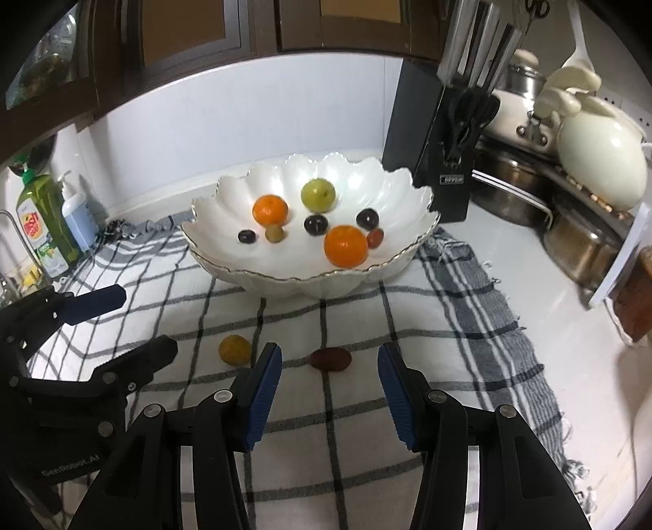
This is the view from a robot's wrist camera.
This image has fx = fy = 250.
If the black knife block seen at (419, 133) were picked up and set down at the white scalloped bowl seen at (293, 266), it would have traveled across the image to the left.
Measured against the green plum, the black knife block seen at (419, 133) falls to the right in the image.
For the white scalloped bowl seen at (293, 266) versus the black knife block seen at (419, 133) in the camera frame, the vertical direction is down.
